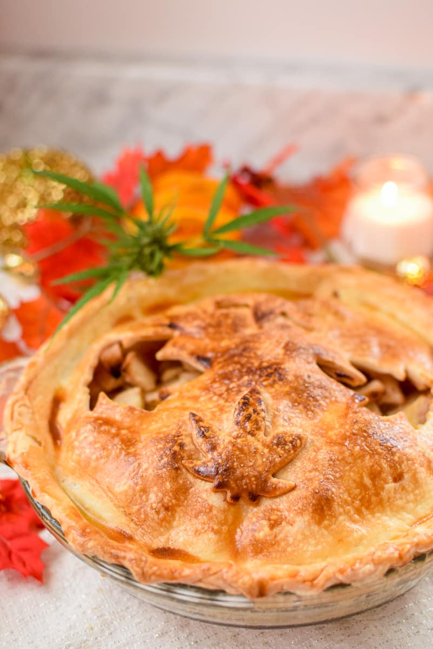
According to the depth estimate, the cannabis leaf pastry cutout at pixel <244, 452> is 54.2 cm from the camera.
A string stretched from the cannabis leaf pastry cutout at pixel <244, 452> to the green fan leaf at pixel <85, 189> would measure 22.1 cm.
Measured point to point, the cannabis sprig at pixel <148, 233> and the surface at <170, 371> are 9.9 cm apart.
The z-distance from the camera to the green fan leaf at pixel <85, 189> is 67.5 cm.
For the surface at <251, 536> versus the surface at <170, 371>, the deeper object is the surface at <170, 371>.
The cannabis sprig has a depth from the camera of 66.5 cm.
